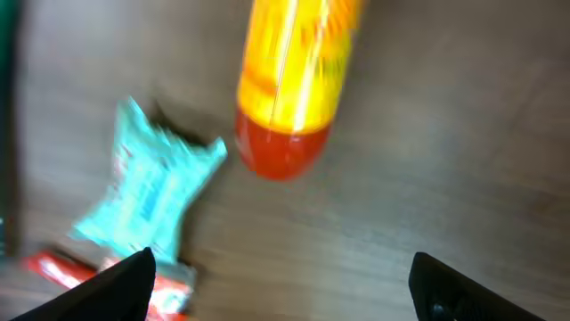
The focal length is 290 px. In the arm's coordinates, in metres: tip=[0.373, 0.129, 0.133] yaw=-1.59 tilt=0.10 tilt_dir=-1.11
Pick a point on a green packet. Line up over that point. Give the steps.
Green packet: pixel (165, 168)
Where the gripper would land: (267, 134)
Offset right in the picture ≈ -0.071 m
Offset up in the picture ≈ -0.011 m
Picture right, in the arm's axes = (cos(yaw), sin(yaw)) = (cos(-1.59), sin(-1.59)) = (-0.019, -1.000)
Picture up, in the arm's axes = (-sin(yaw), cos(yaw)) = (1.000, -0.019)
Move = offset right × picture right + offset up × picture up = -0.071 × (-0.019, -1.000) + (-0.011) × (1.000, -0.019) = (-0.010, 0.071) m
New position = tip + move = (0.373, 0.129) + (-0.010, 0.071) = (0.363, 0.200) m
Distance to move = √((-0.010)² + 0.071²) = 0.072 m
Lined up before the move (within 0.02 m)? 0.072 ≥ 0.02, so no
